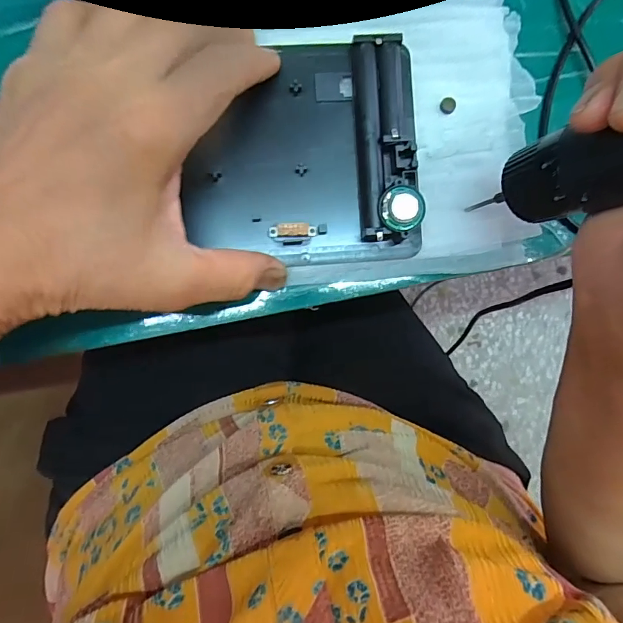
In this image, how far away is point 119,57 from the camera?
0.17 meters

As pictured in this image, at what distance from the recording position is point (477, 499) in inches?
12.52

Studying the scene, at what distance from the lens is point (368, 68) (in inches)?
8.68

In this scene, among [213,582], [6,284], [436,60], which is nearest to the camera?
[6,284]

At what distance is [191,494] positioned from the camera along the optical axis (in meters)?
0.28

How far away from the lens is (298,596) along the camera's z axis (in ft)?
0.61

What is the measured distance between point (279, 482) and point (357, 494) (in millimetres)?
44

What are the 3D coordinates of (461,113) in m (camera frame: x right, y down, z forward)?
(0.080, -0.105, 0.235)

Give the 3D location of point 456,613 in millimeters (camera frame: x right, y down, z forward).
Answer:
(56, 117, 171)

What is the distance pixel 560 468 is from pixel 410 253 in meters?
0.16

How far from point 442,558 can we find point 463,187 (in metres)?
0.18

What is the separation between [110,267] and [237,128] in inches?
4.15

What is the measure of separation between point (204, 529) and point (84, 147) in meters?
0.20

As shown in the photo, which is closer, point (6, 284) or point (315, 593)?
point (6, 284)

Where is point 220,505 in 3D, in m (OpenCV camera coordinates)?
(-0.052, 0.111, 0.253)

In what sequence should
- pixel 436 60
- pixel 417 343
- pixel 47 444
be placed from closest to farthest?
1. pixel 436 60
2. pixel 47 444
3. pixel 417 343

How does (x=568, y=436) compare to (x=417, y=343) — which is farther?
(x=417, y=343)

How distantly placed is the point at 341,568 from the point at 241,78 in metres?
0.22

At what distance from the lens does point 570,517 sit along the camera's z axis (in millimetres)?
265

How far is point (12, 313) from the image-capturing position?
0.523 feet

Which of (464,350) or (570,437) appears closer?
(570,437)

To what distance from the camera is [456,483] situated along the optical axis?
321 millimetres

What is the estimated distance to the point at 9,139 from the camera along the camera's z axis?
0.16 metres
